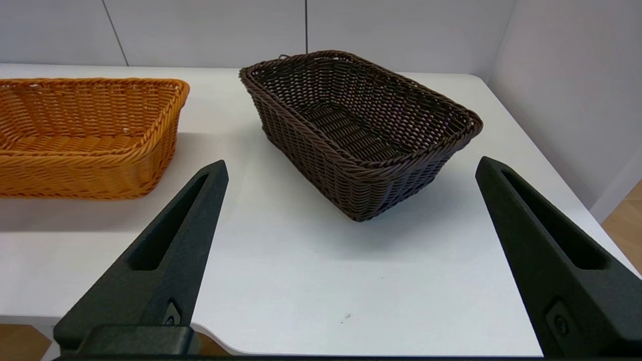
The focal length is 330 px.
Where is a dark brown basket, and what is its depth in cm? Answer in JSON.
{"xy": [361, 125], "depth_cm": 53.1}
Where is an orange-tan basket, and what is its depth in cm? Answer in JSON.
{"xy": [85, 135], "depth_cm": 50.4}
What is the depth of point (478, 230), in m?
0.361
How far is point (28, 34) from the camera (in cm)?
71.4
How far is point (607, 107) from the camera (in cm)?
41.9
